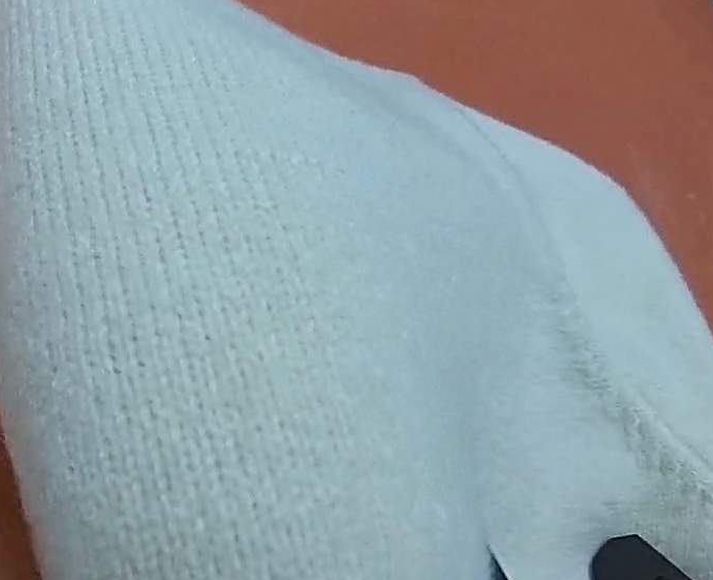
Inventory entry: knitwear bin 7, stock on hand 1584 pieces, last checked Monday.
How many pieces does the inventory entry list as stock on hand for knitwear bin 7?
The entry lists 1584 pieces on hand.

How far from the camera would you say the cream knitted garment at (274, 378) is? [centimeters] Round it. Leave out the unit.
10

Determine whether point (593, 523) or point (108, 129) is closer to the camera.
point (108, 129)

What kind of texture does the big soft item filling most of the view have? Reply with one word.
Knitted

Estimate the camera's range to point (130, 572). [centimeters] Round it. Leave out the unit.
8

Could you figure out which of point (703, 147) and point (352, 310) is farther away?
point (703, 147)

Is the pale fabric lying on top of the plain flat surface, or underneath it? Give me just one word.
On

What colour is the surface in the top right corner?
Reddish orange

